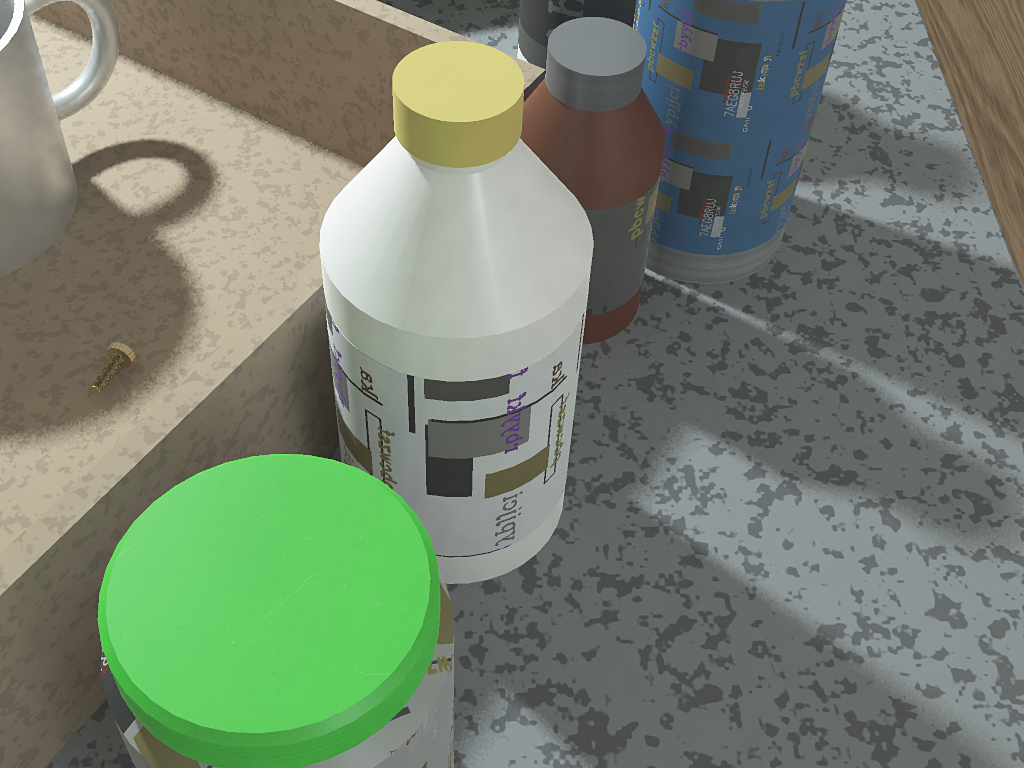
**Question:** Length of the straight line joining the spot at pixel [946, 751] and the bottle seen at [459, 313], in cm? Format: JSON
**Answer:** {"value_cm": 18.9}

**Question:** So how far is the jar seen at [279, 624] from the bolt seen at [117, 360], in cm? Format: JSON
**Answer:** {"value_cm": 20.3}

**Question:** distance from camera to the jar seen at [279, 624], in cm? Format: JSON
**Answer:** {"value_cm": 25.9}

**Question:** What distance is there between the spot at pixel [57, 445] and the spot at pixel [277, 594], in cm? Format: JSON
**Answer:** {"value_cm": 18.5}

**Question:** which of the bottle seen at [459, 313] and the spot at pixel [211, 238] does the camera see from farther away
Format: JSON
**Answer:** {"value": "spot at pixel [211, 238]"}

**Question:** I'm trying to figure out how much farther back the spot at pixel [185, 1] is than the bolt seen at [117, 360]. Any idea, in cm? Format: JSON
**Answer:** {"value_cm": 7.2}

